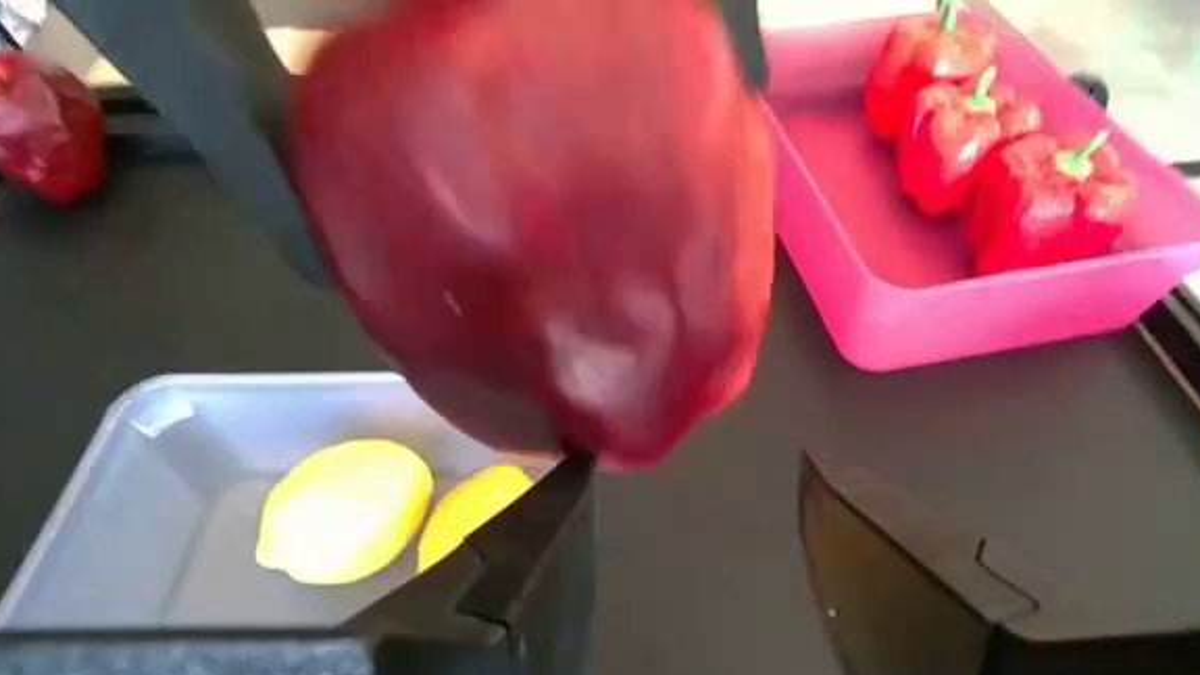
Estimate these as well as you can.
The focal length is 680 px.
To start with the leftmost of the two items in the image, which should the arm pick up, the lemon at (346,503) or the red pepper at (971,115)? the lemon
With a gradient filter shading the upper part of the frame, which of the red pepper at (971,115) or the lemon receives heavier shading? the red pepper
If the photo were rotated 180 degrees, would the red pepper at (971,115) be to the right or left of the lemon? left
Trimming the image from the top edge downward, which of the lemon or the red pepper at (971,115) stays visible longer? the lemon
